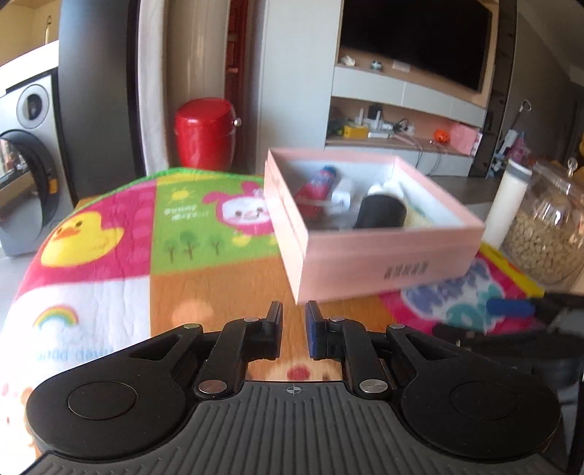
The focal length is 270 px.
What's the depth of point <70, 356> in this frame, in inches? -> 5.6 in
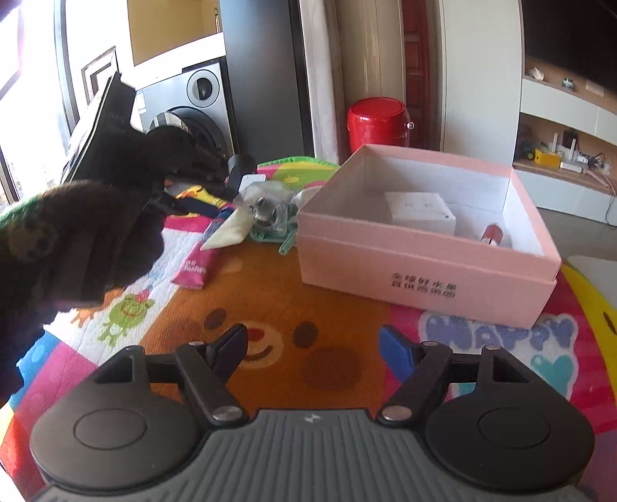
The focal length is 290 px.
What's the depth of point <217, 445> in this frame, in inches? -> 1.8 in
